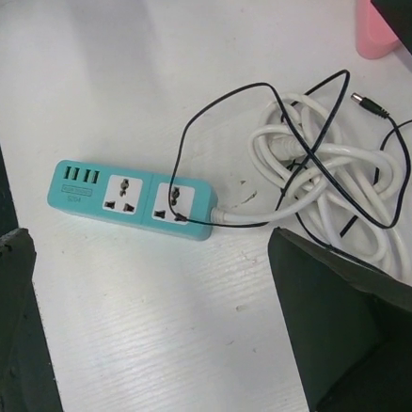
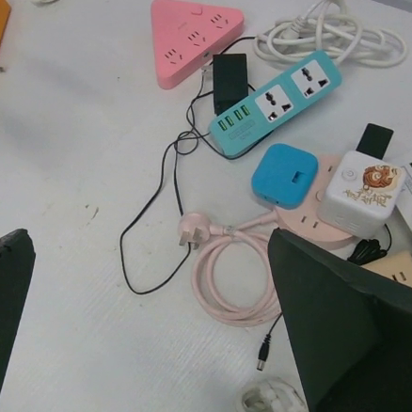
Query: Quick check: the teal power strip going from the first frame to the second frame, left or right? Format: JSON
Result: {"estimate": "right"}
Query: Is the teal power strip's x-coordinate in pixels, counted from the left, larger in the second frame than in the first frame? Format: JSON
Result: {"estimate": "yes"}
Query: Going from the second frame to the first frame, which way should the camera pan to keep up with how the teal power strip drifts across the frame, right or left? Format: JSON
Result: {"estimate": "left"}
